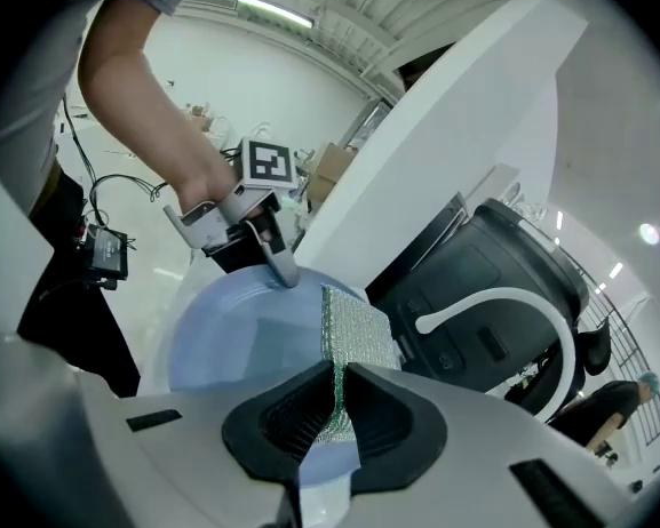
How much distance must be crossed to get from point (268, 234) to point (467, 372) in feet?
2.130

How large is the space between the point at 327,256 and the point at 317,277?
264 mm

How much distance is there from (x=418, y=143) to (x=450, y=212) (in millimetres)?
625

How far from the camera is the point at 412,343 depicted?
1.839 feet

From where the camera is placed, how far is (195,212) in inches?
6.48

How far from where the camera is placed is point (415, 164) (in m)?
0.364

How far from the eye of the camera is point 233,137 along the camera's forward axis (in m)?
2.655

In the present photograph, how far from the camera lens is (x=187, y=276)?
0.279m

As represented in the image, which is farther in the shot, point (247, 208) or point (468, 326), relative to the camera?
point (468, 326)

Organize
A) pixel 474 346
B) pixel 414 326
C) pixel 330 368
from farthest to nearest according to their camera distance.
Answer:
pixel 414 326 > pixel 474 346 > pixel 330 368

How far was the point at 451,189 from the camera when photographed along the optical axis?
41.2 centimetres

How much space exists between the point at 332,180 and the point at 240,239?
4.368 feet

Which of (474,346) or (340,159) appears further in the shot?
(340,159)

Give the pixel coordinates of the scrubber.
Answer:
(357,333)

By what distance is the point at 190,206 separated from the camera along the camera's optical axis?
0.161 meters

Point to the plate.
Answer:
[240, 342]

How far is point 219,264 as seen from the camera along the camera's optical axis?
219 mm

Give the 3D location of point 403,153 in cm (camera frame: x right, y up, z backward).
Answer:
(16.5, 25.9, -34.8)

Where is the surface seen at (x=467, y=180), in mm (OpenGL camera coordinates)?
(390, 253, -393)
